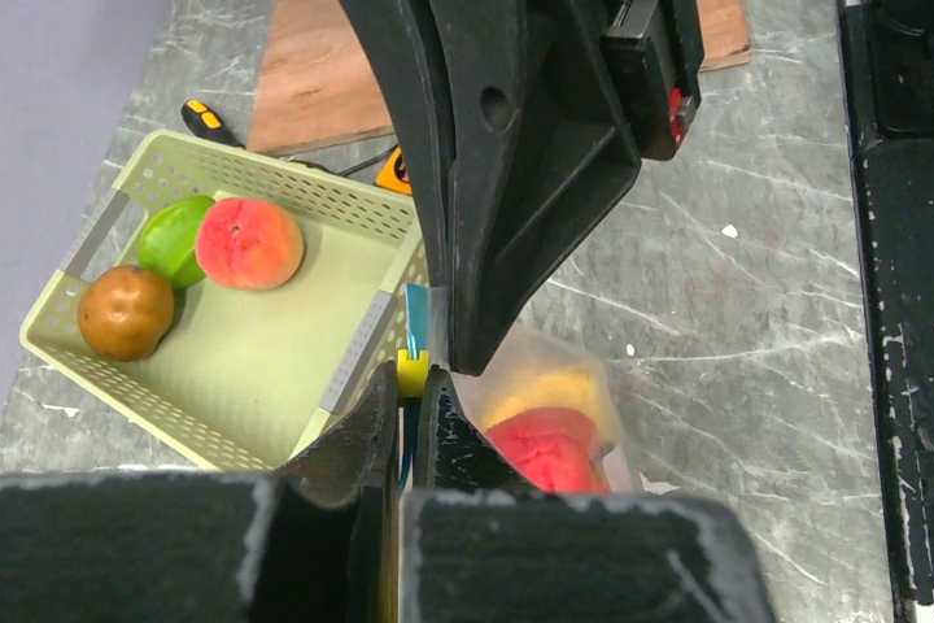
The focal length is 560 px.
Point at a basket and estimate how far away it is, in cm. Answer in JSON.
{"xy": [254, 375], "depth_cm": 45.3}
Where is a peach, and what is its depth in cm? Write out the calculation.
Pixel: (251, 234)
Opposite edges: (196, 243), (302, 243)
Size in the image = 302 - 196 = 106 px
Physical size ≈ 8.0 cm
Distance from the camera = focal length × physical size / size in the image = 560 × 8.0 / 106 = 42.3 cm
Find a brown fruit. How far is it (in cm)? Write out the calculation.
Pixel: (129, 304)
Opposite edges: (99, 353), (152, 271)
Size in the image = √((152 - 99)² + (353 - 271)²) = 98 px
Physical size ≈ 8.1 cm
Distance from the camera = focal length × physical size / size in the image = 560 × 8.1 / 98 = 46.3 cm
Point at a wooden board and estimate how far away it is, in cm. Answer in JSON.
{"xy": [319, 109], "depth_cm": 52.4}
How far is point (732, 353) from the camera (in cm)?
34.9
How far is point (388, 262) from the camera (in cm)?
45.1
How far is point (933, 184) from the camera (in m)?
0.345
